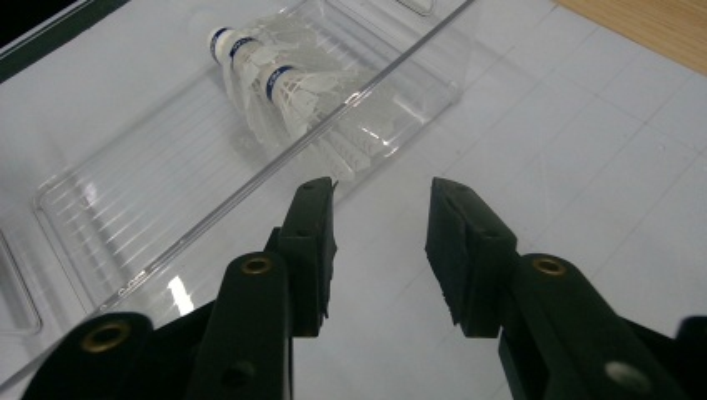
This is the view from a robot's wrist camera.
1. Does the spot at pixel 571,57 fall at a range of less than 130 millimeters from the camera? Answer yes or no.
No.
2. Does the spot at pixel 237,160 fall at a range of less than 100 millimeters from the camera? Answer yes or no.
No.
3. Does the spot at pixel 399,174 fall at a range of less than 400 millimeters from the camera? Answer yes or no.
Yes.
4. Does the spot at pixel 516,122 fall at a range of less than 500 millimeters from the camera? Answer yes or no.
Yes.
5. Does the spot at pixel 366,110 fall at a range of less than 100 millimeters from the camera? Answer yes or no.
No.
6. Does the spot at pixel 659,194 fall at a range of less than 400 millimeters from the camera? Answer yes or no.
Yes.
